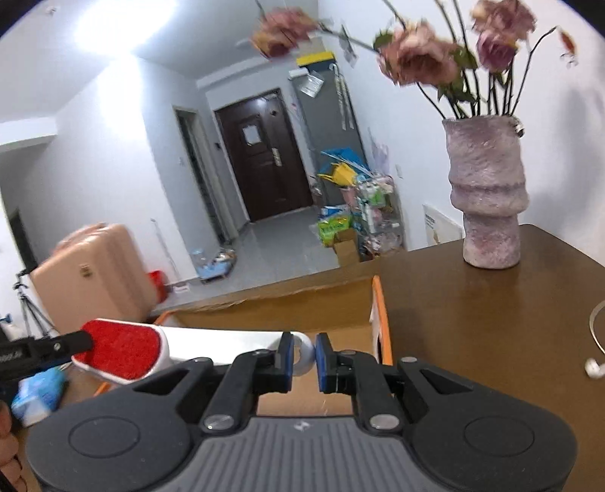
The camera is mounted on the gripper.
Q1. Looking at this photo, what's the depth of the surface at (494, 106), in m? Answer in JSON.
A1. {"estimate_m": 0.26}

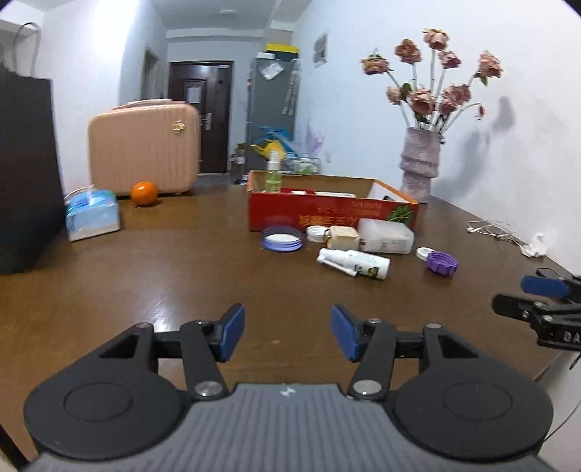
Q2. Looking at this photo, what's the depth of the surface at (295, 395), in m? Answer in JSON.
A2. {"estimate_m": 0.06}

